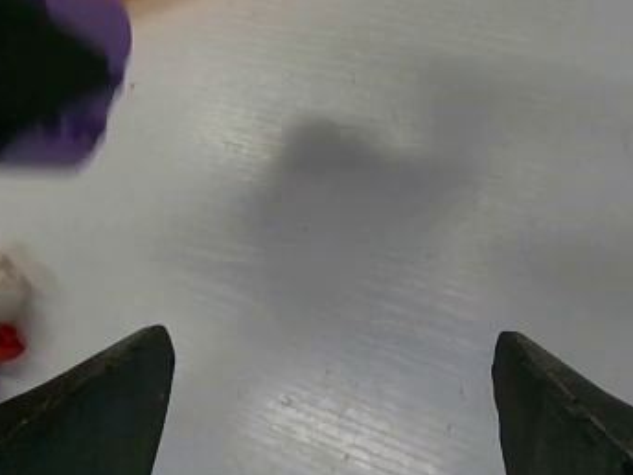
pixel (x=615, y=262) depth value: 242 mm
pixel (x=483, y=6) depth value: 271 mm
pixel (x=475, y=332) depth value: 258 mm
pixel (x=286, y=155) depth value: 297 mm
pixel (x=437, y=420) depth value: 260 mm
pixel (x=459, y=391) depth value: 258 mm
